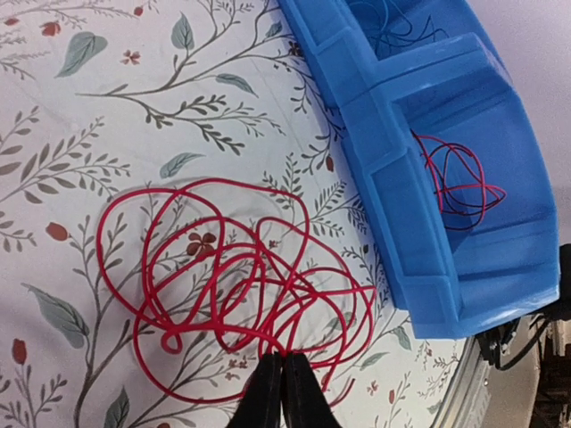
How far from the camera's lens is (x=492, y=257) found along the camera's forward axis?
21.1cm

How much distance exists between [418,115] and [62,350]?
0.24m

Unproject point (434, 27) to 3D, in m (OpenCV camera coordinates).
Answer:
(0.181, -0.219, 0.289)

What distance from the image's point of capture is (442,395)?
21.7 cm

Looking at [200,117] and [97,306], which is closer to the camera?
[97,306]

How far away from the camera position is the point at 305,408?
2.39 inches

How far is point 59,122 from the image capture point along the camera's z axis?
0.337 ft

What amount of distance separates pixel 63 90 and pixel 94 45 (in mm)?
32

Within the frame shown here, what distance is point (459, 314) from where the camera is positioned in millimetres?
146

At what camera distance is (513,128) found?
25.9cm

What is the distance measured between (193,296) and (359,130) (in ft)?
0.41

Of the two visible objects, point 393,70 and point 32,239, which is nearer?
point 32,239

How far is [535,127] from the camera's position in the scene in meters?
0.37

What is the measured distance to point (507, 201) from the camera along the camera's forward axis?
28.3 cm

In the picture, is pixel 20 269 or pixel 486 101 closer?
pixel 20 269

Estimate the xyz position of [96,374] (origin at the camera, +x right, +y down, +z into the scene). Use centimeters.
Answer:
(-7.1, 6.3, 9.0)

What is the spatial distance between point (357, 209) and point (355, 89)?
78 mm

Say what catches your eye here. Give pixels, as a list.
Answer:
- cables (231, 282)
